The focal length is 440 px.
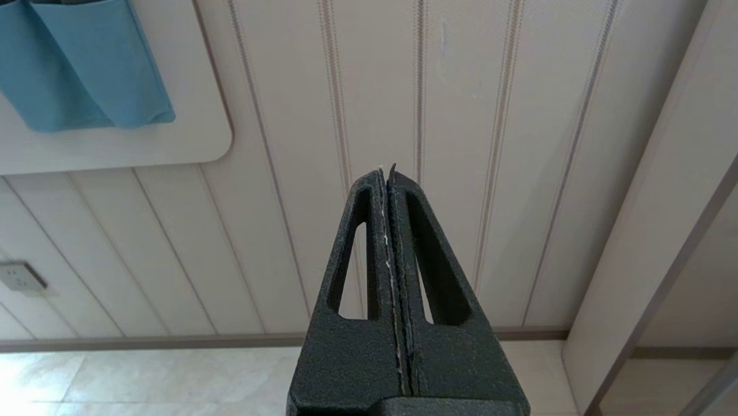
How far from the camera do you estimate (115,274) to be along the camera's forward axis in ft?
3.022

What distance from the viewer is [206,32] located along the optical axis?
0.583 meters

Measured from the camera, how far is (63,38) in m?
0.527

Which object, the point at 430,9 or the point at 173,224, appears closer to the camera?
the point at 430,9

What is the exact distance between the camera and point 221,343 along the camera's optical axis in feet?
3.580

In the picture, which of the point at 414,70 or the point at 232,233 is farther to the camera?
the point at 232,233

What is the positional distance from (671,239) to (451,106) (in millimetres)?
351

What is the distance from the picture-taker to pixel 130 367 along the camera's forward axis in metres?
1.073

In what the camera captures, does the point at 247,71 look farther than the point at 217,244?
No

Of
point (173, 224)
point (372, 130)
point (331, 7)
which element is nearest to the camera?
point (331, 7)

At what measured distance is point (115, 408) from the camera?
1007mm

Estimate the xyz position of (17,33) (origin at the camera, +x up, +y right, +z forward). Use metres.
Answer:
(0.223, -0.449, 0.523)

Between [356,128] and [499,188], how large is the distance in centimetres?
27.3

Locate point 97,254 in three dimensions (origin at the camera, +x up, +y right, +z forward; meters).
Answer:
(-0.098, -0.568, 0.878)

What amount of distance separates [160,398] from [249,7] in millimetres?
911

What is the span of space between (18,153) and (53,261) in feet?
1.006

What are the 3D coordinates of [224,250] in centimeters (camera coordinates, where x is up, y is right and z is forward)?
(-8.5, -29.4, 87.1)

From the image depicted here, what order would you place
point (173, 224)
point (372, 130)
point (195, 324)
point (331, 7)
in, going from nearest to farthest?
point (331, 7)
point (372, 130)
point (173, 224)
point (195, 324)

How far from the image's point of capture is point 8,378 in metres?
1.099

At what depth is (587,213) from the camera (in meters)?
0.797

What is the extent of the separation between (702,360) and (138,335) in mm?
1324

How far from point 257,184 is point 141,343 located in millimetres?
652

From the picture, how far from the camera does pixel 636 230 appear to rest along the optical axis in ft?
2.280
